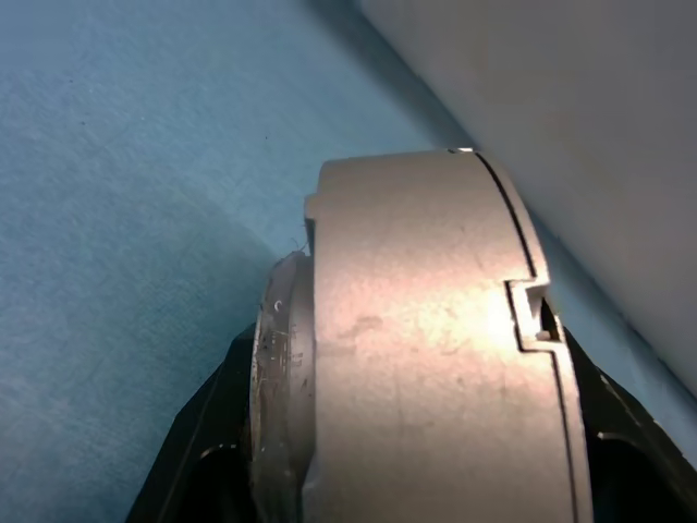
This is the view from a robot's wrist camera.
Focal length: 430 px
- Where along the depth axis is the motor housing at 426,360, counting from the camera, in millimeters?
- Roughly 58 mm from the viewpoint.
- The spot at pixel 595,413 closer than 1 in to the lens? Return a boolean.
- false
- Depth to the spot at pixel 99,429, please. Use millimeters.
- Estimated at 82 mm.
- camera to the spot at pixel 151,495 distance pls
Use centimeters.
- Close to 5.9 cm.
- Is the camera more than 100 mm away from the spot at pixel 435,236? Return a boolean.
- false
